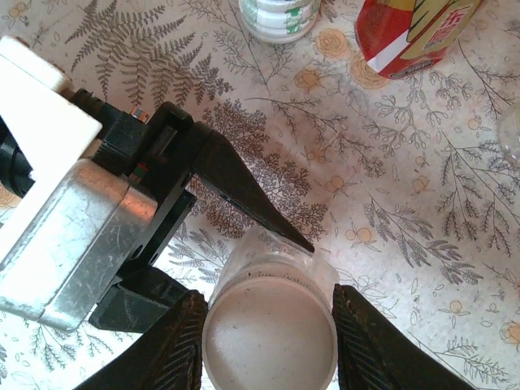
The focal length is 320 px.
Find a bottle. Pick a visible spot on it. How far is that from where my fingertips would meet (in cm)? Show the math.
Where the fingertips would meet: at (267, 303), depth ≈ 9.6 cm
Bottle: at (273, 20), depth ≈ 23.9 cm
Ahead = object depth − fingertip depth = 23.9 − 9.6 = 14.3 cm
Right of the fingertips ≈ 0.7 cm
Down from the fingertips ≈ -16.7 cm
Straight-line distance = √(ahead² + right² + down²) = √(14.3² + 0.7² + (-16.7)²) = 22.0 cm
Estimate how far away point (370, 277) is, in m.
0.25
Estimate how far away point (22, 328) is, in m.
0.25
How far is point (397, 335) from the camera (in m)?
0.06
